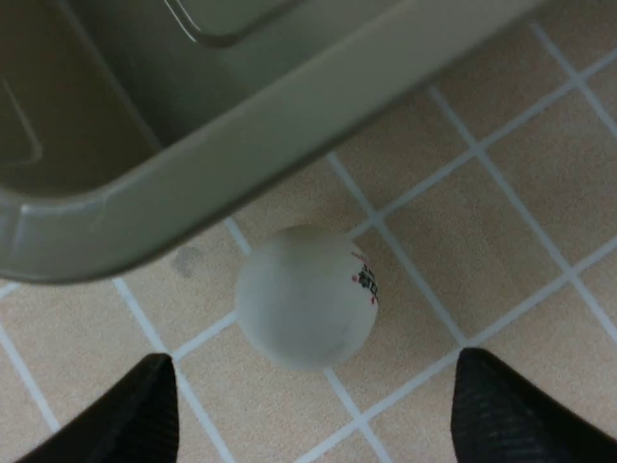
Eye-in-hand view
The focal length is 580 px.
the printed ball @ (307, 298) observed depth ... 14.6 centimeters
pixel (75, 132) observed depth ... 14.8 centimeters
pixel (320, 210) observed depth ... 18.5 centimeters
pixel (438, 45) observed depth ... 9.7 centimeters
